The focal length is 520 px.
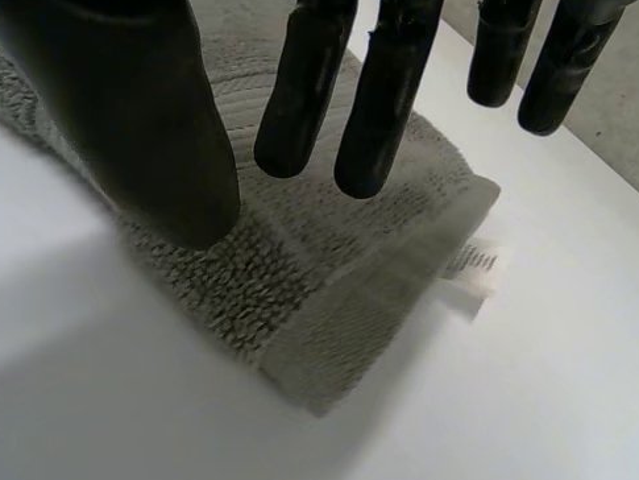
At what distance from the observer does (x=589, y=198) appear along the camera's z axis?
477 millimetres

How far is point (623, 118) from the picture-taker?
0.553 metres

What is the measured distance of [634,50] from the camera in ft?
1.738

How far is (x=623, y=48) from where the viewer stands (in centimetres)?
53.4
